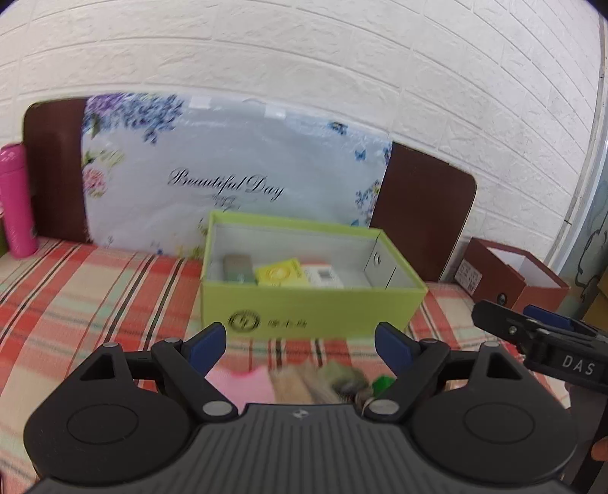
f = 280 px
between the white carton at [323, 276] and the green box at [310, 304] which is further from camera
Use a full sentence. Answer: Of the white carton at [323, 276] and the green box at [310, 304], the more remote from the camera is the white carton.
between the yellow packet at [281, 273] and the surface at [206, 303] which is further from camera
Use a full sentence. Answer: Of the yellow packet at [281, 273] and the surface at [206, 303], the more remote from the camera is the yellow packet at [281, 273].
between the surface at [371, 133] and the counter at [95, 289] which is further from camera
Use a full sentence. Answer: Of the surface at [371, 133] and the counter at [95, 289], the more remote from the camera is the surface at [371, 133].
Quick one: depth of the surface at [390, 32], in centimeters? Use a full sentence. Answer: In this image, the depth of the surface at [390, 32] is roughly 31.9 centimeters.
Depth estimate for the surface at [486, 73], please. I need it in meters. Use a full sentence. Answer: The camera is separated from the surface at [486, 73] by 0.358 meters.
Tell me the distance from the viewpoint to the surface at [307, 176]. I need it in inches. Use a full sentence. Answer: The z-distance from the camera to the surface at [307, 176] is 16.1 inches.
